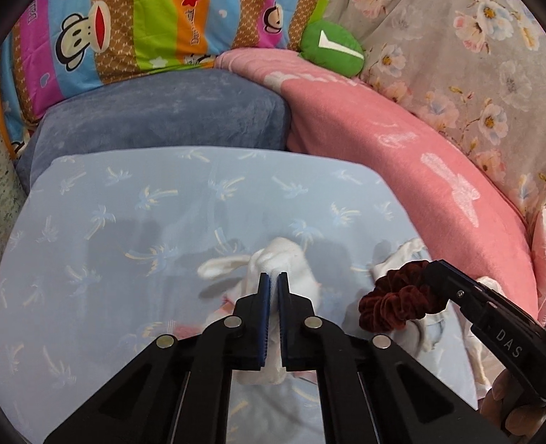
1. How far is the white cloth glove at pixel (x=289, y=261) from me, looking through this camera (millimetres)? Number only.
145
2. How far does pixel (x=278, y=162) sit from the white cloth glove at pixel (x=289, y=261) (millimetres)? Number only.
230
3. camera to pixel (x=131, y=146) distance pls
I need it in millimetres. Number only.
350
